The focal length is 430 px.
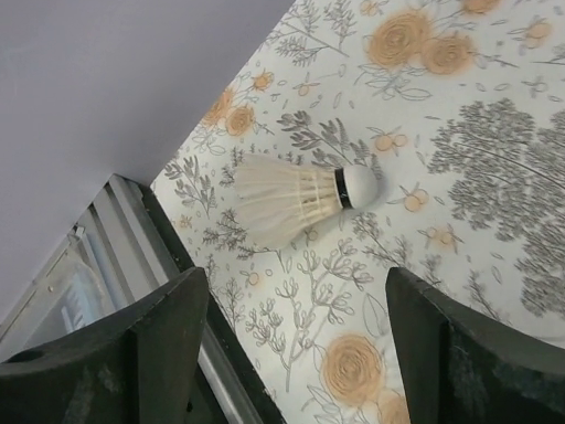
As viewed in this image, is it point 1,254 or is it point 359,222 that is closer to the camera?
point 359,222

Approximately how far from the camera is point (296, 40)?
1.177 feet

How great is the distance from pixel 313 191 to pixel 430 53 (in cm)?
12.2

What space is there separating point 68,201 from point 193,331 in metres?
0.38

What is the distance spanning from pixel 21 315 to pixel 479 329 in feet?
1.69

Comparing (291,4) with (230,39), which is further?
(230,39)

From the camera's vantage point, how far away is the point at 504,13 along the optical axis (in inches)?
10.13

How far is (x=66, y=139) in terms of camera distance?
0.41 meters

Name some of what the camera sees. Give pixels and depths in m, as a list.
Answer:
- fragile white feather shuttlecock [295,198]: 0.258 m

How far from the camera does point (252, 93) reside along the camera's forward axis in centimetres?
37.0

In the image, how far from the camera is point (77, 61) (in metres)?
0.37

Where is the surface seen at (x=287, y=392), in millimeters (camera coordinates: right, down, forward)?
(3, 112, 265)

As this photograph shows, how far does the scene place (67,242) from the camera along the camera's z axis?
1.537 ft

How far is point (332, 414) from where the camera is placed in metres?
0.24

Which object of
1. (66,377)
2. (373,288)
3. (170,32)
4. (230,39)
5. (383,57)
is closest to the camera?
(66,377)

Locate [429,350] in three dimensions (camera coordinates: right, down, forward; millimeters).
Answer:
(36, 33, 102)

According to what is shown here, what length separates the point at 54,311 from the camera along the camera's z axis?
43.9cm

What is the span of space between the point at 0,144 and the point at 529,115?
1.348 ft
